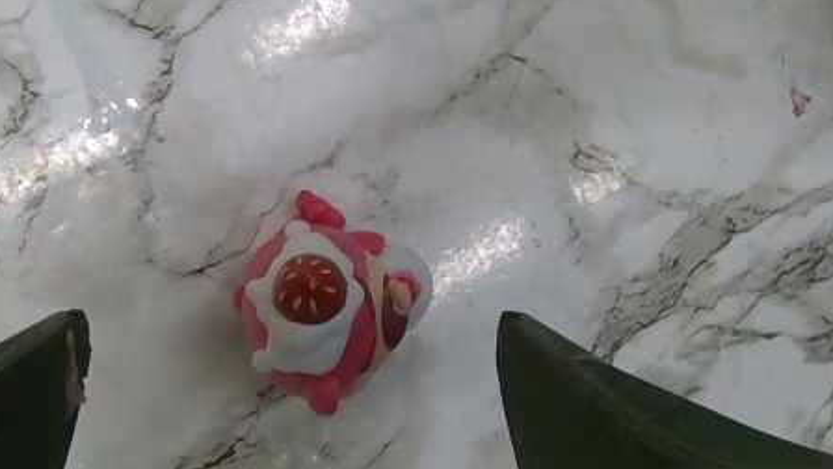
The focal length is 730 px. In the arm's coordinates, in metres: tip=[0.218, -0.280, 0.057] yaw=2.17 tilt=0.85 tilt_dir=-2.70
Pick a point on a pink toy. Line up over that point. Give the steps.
Pink toy: pixel (330, 298)
Going straight down, the gripper lands at: (289, 333)
Gap right in the picture: about 0.006 m
Gap up in the picture: about 0.009 m
Picture right, in the arm's axes = (cos(yaw), sin(yaw)) = (cos(2.17), sin(2.17)) = (-0.564, 0.826)
Picture up, in the arm's axes = (-sin(yaw), cos(yaw)) = (-0.826, -0.564)
Move = gap right * picture right + gap up * picture up = 0.006 * (-0.564, 0.826) + 0.009 * (-0.826, -0.564) = (-0.011, 0.000) m
New position = tip + move = (0.218, -0.280) + (-0.011, 0.000) = (0.207, -0.280) m
Distance to move = sqrt((-0.011)^2 + 0.000^2) = 0.011 m
Lined up to begin with (within 0.02 m)? 0.011 < 0.02, so yes
